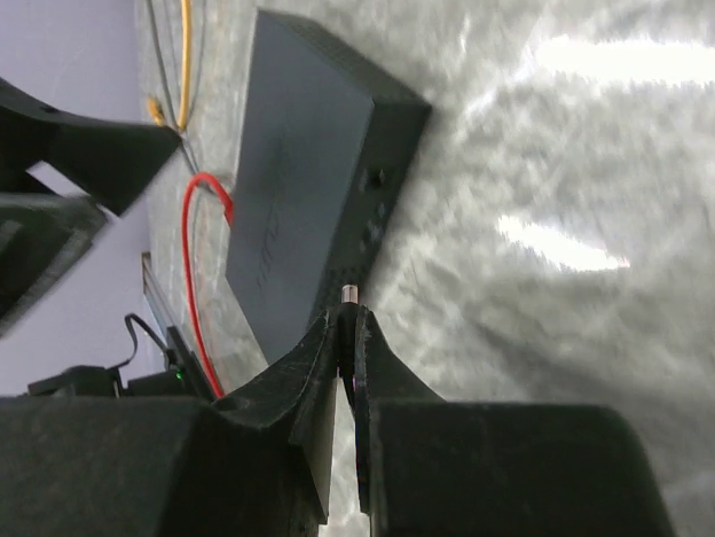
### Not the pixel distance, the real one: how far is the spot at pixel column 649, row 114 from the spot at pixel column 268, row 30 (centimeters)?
It's about 15.5 centimeters.

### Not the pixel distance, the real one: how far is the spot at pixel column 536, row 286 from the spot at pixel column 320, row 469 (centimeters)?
It's about 8.3 centimeters.

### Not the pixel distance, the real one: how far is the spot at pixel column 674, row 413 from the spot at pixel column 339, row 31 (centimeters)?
It's about 18.2 centimeters.

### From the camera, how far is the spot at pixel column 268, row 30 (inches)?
Around 7.5 inches.

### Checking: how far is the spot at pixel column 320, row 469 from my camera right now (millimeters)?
Maybe 78 millimeters.

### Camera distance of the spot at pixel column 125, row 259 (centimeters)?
I'd say 71.0 centimeters.

